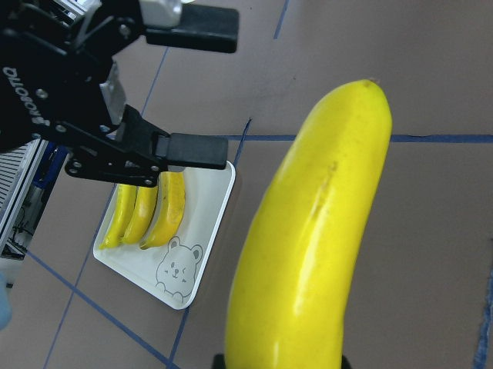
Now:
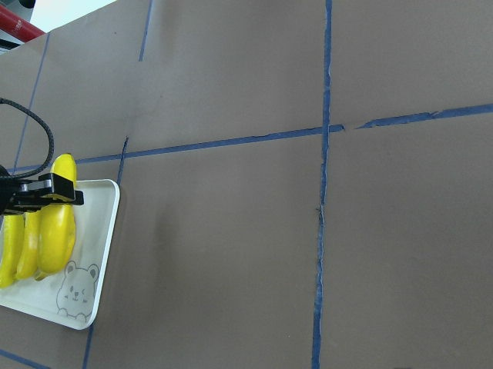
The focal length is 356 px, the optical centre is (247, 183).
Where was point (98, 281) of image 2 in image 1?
[201, 264]
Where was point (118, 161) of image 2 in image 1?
[237, 142]
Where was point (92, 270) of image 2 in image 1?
[196, 251]
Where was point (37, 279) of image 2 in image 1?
[141, 247]
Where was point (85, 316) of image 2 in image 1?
[183, 296]
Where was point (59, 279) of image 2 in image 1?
[162, 252]
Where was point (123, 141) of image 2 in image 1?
[245, 122]
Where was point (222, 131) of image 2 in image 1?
hidden
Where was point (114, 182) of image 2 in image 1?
[231, 163]
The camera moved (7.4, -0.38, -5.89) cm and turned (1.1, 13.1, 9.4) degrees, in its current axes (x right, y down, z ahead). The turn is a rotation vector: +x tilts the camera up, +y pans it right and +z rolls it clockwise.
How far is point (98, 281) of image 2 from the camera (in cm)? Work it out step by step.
Same point in image 1: (201, 264)
Lens distortion: small
Corrected for the turn = (201, 264) rotated by (-1.1, -13.1, -9.4) degrees = (130, 290)
Disparity in x = 130 - 98 = 32 px
Pixels from centre = 130 - 247 = -117 px
Depth = (focal length * move right - pixels from centre * move ahead) / disparity = (356 * 7.4 - (-117) * (-5.89)) / 32 = (2634.4 - 689.13) / 32 = 1945.27 / 32 = 60.8 cm
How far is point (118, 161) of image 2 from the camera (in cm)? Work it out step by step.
Same point in image 1: (237, 142)
Lens distortion: small
Corrected for the turn = (237, 142) rotated by (-1.1, -13.1, -9.4) degrees = (148, 157)
Disparity in x = 148 - 118 = 30 px
Pixels from centre = 148 - 247 = -99 px
Depth = (focal length * move right - pixels from centre * move ahead) / disparity = (356 * 7.4 - (-99) * (-5.89)) / 30 = (2634.4 - 583.11) / 30 = 2051.29 / 30 = 68.4 cm
